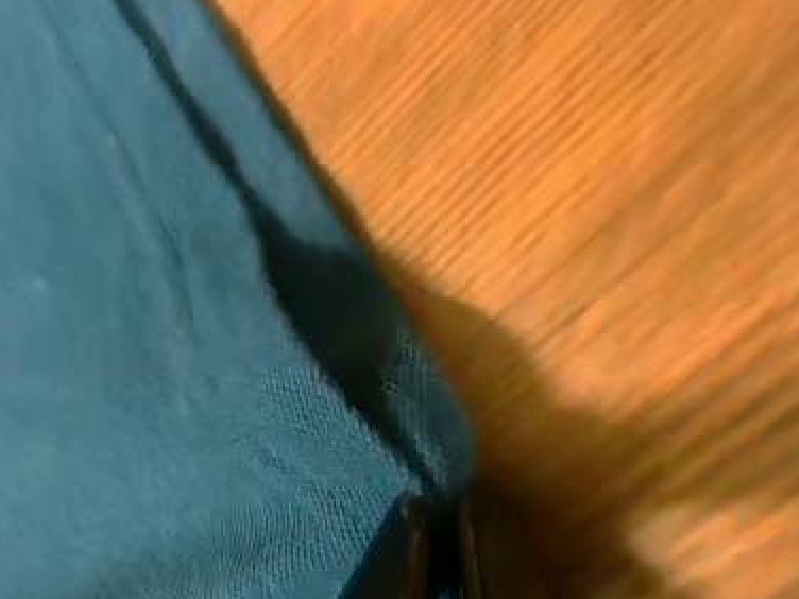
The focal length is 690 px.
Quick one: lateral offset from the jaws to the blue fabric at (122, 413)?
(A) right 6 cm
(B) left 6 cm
(B) left 6 cm

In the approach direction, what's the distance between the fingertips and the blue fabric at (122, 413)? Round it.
3 cm

